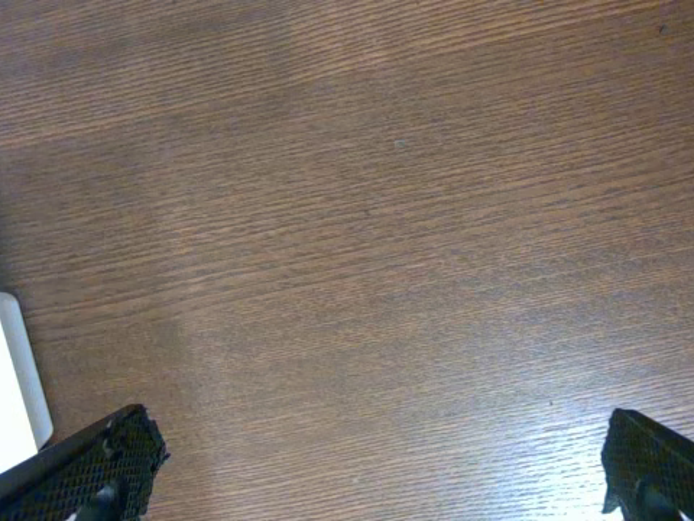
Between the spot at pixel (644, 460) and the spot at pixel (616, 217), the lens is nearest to the spot at pixel (644, 460).
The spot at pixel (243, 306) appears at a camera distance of 26cm.
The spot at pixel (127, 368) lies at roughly 27cm from the camera.
